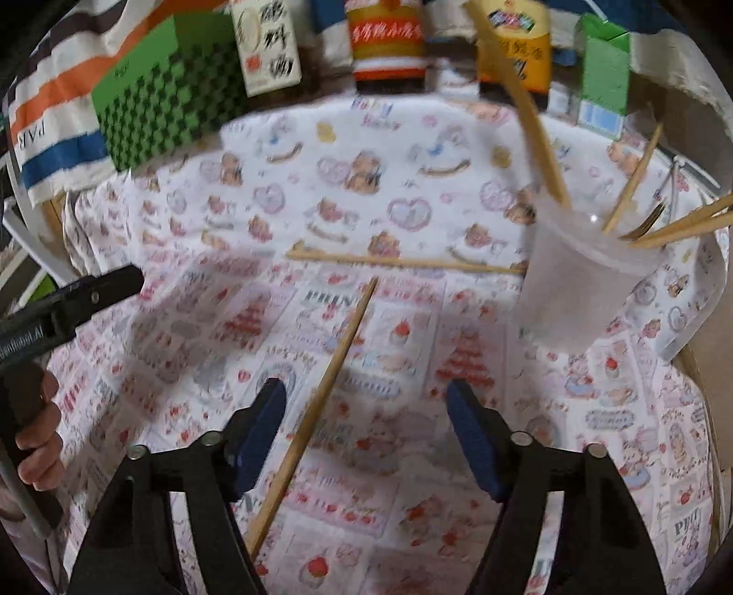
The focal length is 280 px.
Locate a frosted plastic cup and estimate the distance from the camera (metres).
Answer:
(581, 284), 0.131 metres

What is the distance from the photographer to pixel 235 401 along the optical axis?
0.556 ft

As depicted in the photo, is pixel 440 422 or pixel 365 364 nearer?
pixel 440 422

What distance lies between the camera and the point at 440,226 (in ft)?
0.743

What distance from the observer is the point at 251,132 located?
7.53 inches

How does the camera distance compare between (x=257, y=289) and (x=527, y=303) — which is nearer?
(x=527, y=303)

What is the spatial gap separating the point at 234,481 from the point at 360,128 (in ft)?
0.715

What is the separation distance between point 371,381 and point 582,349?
0.168 m

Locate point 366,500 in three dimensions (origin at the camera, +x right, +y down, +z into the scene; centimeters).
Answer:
(0.0, 10.1, 12.3)

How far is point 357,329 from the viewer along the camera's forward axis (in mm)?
208

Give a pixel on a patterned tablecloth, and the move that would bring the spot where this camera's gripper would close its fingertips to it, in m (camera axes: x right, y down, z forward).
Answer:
(412, 151), offset (0.032, -0.153, 0.055)

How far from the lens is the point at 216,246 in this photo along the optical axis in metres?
0.305

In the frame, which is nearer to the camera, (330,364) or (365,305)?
(330,364)

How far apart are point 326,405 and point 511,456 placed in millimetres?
122

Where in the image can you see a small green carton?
(604,69)

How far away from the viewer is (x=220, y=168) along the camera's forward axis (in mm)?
222

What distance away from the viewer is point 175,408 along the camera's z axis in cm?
16.5

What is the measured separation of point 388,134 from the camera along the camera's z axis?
0.177 m

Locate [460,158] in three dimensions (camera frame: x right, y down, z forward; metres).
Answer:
(0.069, -0.111, 0.178)

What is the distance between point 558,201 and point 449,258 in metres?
0.123
